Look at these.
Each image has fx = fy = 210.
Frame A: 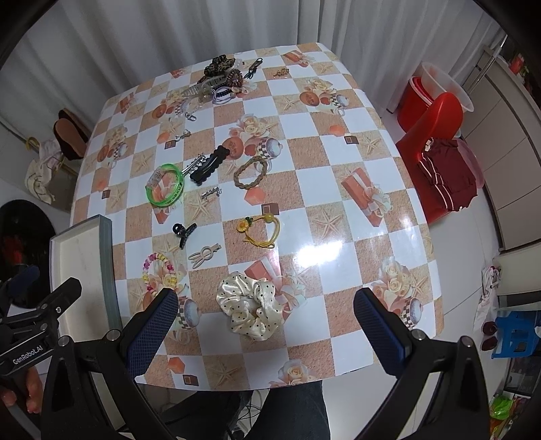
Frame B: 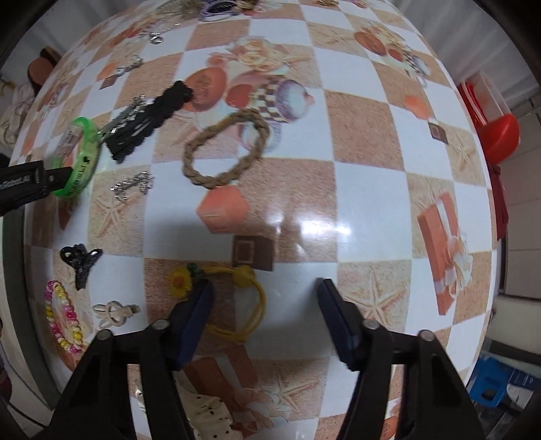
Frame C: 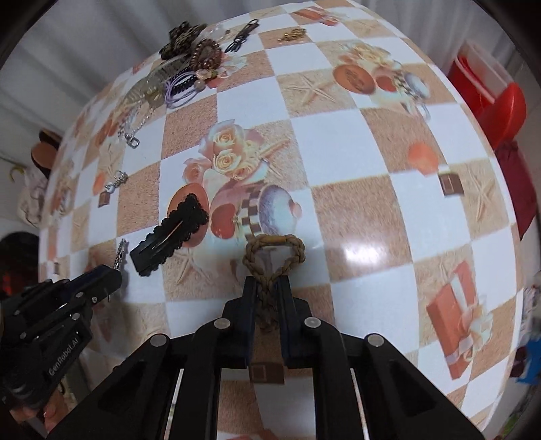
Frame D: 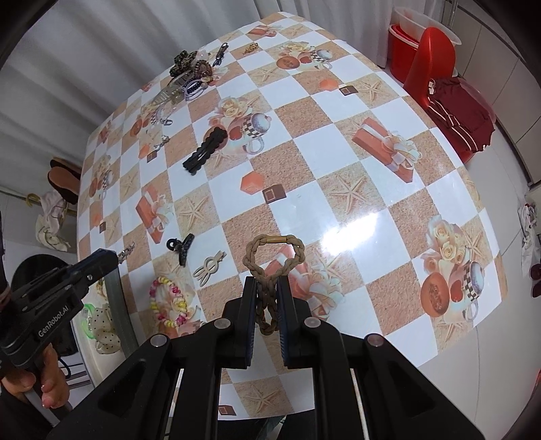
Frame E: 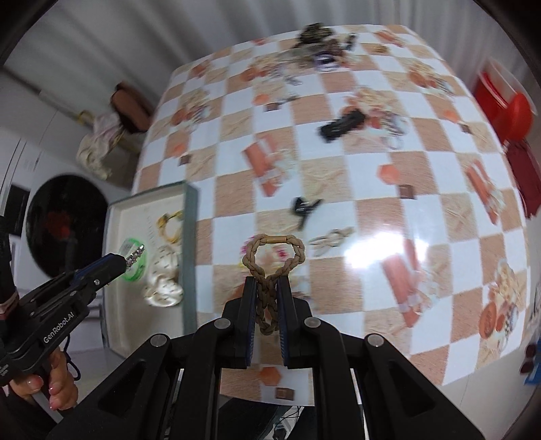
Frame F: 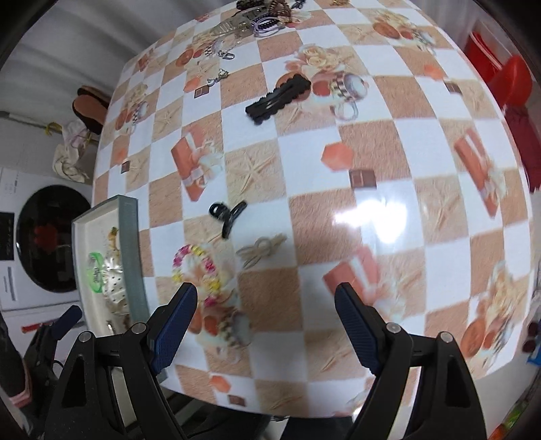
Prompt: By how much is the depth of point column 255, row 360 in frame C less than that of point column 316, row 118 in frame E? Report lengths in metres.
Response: 0.151 meters.

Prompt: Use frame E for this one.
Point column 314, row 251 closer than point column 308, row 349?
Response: No.

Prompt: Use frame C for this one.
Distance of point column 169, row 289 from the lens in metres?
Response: Around 0.152 meters.

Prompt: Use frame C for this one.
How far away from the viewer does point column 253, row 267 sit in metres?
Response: Around 0.133 meters.

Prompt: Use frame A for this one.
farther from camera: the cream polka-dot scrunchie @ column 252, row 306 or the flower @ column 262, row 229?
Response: The flower.

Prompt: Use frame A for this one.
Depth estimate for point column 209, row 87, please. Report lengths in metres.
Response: Around 0.370 meters.

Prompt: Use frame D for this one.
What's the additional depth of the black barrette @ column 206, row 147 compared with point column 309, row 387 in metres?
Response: Around 0.095 meters.

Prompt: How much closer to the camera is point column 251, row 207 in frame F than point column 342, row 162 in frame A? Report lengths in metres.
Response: 0.119 meters.

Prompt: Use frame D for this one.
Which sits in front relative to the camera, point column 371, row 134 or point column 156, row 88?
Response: Point column 371, row 134.

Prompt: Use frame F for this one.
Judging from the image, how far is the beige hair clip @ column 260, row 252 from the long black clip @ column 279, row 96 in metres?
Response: Around 0.174 meters.

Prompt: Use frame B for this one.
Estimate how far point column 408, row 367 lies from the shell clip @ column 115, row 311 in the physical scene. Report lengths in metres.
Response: Around 0.185 meters.

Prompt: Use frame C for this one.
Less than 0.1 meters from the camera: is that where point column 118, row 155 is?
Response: No.

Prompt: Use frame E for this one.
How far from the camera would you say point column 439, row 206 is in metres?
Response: Around 0.200 meters.

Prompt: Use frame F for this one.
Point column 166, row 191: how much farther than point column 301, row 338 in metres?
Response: Around 0.061 meters.

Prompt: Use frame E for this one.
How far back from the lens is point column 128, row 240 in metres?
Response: Around 0.315 meters.

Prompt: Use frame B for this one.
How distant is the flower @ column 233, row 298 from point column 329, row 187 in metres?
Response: Around 0.093 meters.

